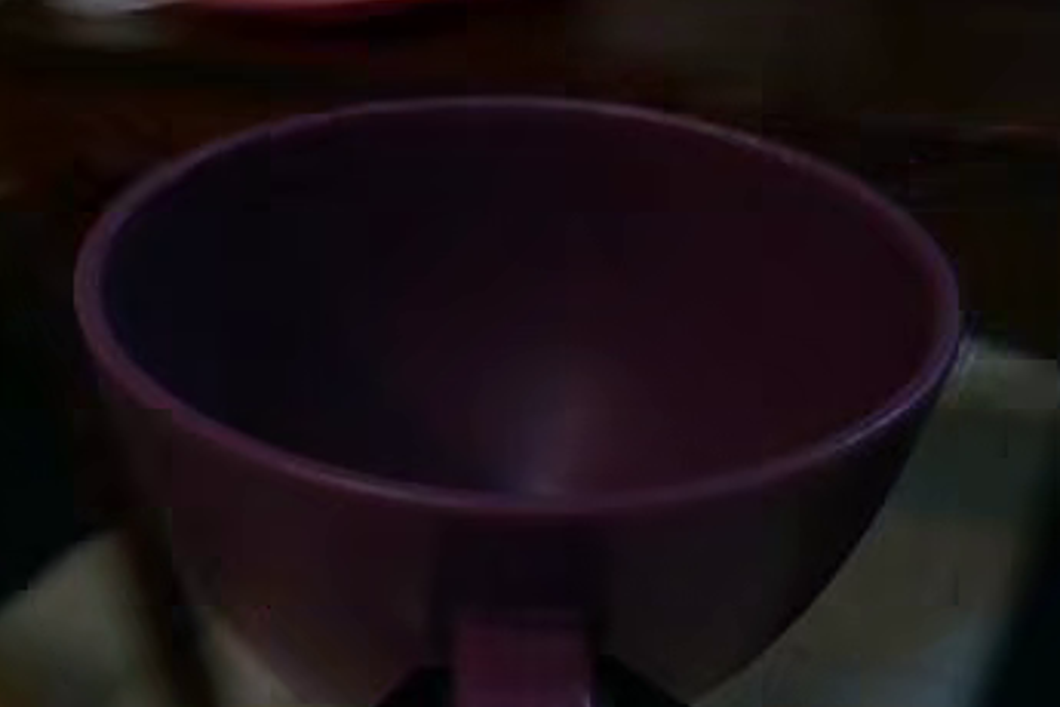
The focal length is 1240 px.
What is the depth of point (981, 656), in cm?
109.2
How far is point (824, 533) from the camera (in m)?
0.109
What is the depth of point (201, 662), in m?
0.861
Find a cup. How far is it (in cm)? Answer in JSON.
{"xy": [517, 388], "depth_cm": 17.7}
